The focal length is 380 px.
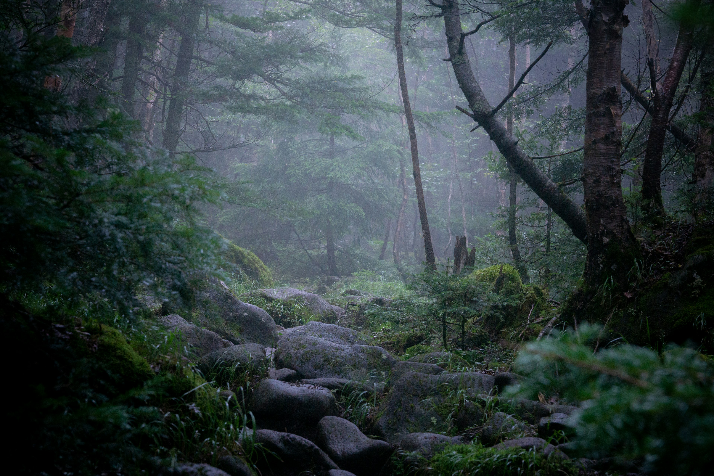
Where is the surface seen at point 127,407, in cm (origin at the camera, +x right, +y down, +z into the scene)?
(-105, 78, 175)

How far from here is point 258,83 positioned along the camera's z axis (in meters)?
13.7

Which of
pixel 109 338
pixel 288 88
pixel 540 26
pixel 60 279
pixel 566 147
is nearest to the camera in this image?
pixel 60 279

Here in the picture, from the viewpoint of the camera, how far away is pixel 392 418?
3.88m

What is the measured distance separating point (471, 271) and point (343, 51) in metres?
28.5

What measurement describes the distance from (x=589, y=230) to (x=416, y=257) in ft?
72.0

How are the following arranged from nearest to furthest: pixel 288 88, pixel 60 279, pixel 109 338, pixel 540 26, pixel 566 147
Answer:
pixel 60 279
pixel 109 338
pixel 540 26
pixel 288 88
pixel 566 147

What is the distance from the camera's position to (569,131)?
978 centimetres

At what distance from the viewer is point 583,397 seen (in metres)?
1.11

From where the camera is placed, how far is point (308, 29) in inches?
1195

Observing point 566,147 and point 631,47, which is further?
point 631,47

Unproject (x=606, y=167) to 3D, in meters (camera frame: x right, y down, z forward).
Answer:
(3.17, -0.90, 4.82)

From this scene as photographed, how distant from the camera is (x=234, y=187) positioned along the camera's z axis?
1145 cm

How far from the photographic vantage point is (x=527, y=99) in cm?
898

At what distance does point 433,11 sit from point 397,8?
7.46 feet

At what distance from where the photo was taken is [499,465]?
108 inches

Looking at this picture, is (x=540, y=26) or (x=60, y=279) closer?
(x=60, y=279)

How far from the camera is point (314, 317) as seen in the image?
28.1 ft

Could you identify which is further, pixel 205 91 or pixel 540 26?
pixel 205 91

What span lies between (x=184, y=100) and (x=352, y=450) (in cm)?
1153

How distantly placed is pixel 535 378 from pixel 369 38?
34.4m

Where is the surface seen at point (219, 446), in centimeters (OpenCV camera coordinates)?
(-102, 154, 282)

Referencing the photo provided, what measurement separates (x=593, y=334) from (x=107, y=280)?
240 centimetres
